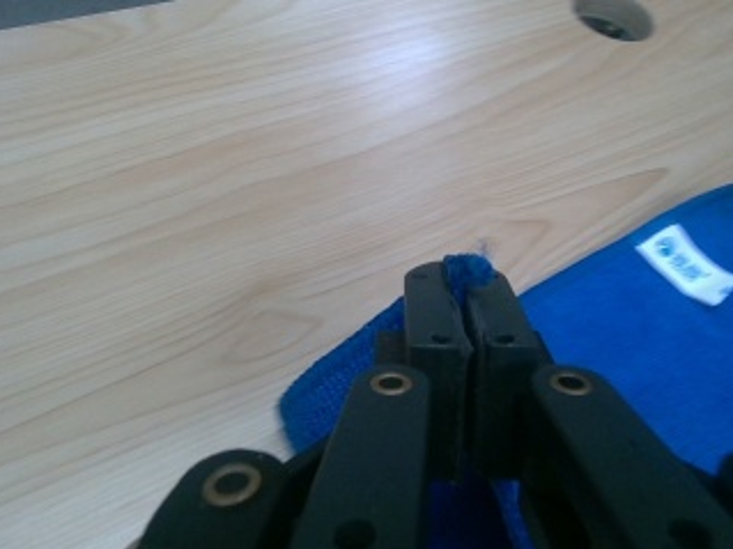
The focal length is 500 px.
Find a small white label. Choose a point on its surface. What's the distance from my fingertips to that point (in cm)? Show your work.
Where the fingertips would meet: at (442, 308), depth ~ 11.4 cm
Small white label: at (701, 281), depth ~ 18.9 cm
Forward = object depth - fingertip depth = 18.9 - 11.4 = 7.5 cm
Right of the fingertips ~ 10.5 cm
Down from the fingertips ~ -0.5 cm
Straight-line distance = sqrt(forward**2 + right**2 + down**2) = sqrt(7.5**2 + 10.5**2 + (-0.5)**2) = 12.9 cm
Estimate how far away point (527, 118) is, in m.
0.23
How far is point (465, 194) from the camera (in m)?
0.20
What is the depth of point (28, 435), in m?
0.14
